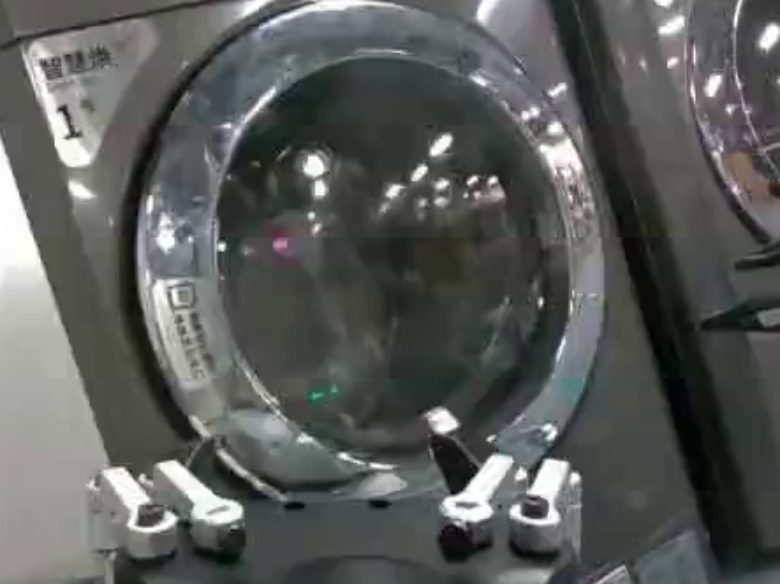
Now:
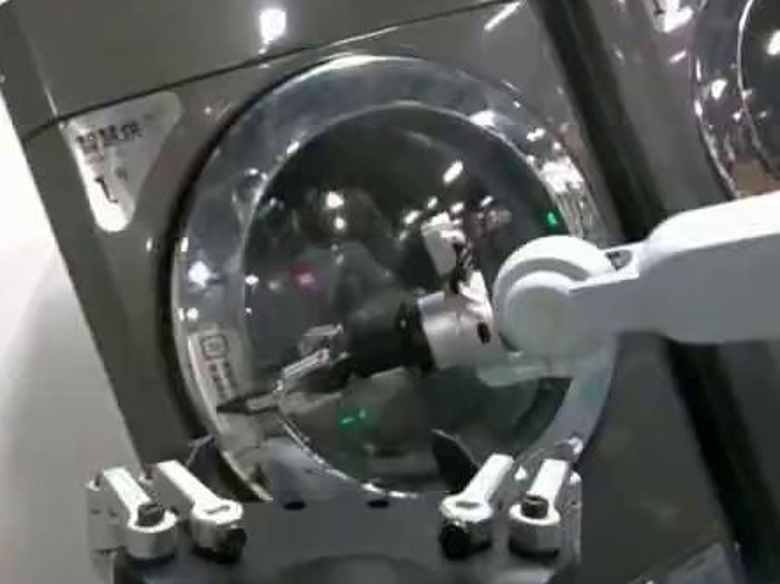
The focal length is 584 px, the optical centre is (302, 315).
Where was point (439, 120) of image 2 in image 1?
[432, 76]
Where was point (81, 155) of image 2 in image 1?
[44, 81]
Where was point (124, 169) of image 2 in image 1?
[90, 101]
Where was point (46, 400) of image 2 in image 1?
[3, 366]
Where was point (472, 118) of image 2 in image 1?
[465, 77]
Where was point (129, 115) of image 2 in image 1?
[98, 41]
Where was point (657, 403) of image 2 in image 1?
[637, 386]
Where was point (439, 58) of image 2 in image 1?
[434, 10]
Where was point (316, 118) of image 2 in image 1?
[302, 62]
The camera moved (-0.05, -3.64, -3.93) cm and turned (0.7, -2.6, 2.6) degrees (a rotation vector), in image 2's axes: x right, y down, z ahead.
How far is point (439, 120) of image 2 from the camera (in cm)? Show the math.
Match in image 1: (432, 76)
Lens distortion: small
Corrected for the turn = (432, 76) rotated by (-0.7, 2.6, -2.6) degrees = (448, 75)
Shift in y = 75 − 120 = -45 px
Pixels from centre = 75 − 315 = -240 px
Depth = (focal length × move down − pixels from centre × move ahead) / shift = (584 × (-3.64) − (-240) × (-3.93)) / (-45) = (-2125.76 − 943.2) / (-45) = -3068.96 / (-45) = 68.2 cm
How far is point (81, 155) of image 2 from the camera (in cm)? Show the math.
Match in image 1: (44, 81)
Lens distortion: small
Corrected for the turn = (44, 81) rotated by (-0.7, 2.6, -2.6) degrees = (66, 105)
Shift in y = 105 − 155 = -50 px
Pixels from centre = 105 − 315 = -210 px
Depth = (focal length × move down − pixels from centre × move ahead) / shift = (584 × (-3.64) − (-210) × (-3.93)) / (-50) = (-2125.76 − 825.3) / (-50) = -2951.06 / (-50) = 59.0 cm
